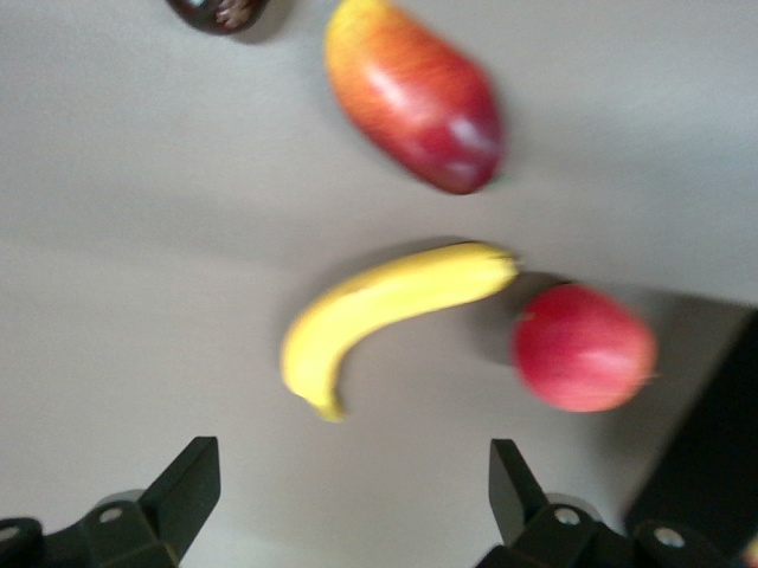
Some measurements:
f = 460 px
Tapping the apple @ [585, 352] on its right side as the camera sees it: will that move the apple away from the banana? Return JSON. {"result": "no"}
Suppose the apple and the banana swapped positions. From the camera's view, which side of the banana would the apple sit on, right or left? Return JSON. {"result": "left"}
